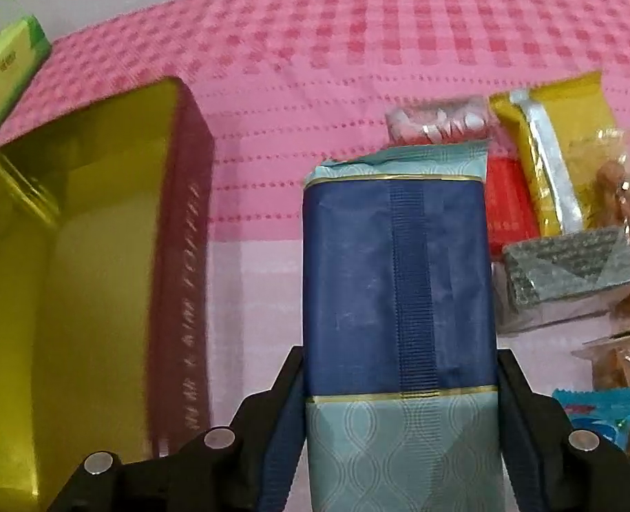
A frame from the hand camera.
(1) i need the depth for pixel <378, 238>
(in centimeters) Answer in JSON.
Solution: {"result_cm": 10.9}
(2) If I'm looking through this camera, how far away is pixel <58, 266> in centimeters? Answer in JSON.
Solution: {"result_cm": 23.1}
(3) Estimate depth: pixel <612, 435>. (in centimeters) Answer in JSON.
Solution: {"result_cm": 10.9}
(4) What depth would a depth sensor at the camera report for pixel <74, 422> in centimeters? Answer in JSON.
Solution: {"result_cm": 18.5}
